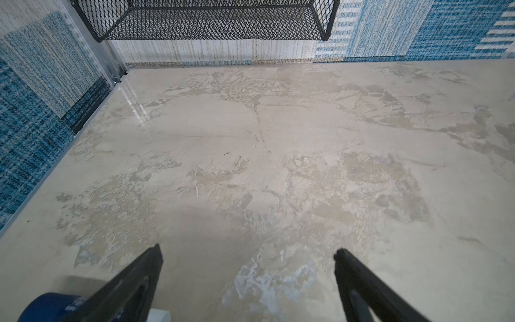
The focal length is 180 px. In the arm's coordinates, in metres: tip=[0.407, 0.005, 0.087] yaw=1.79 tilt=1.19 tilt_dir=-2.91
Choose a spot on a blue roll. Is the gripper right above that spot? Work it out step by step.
Blue roll: at (47, 307)
Where the gripper would land: (248, 283)
Error right in the image ~ -0.137 m
Error up in the image ~ -0.014 m
Image right, in the arm's axes = (cos(yaw), sin(yaw)) = (cos(1.79), sin(1.79)) = (-0.217, 0.976)
Image up, in the arm's axes = (-sin(yaw), cos(yaw)) = (-0.976, -0.217)
Move = error right * image right + error up * image up = -0.137 * (-0.217, 0.976) + (-0.014) * (-0.976, -0.217) = (0.043, -0.131) m
Target = tip + move = (0.407, 0.005) + (0.043, -0.131) = (0.450, -0.126) m
Distance to move = sqrt(0.043**2 + (-0.131)**2) = 0.138 m
Lined up (within 0.02 m)? 0.138 >= 0.02, so no
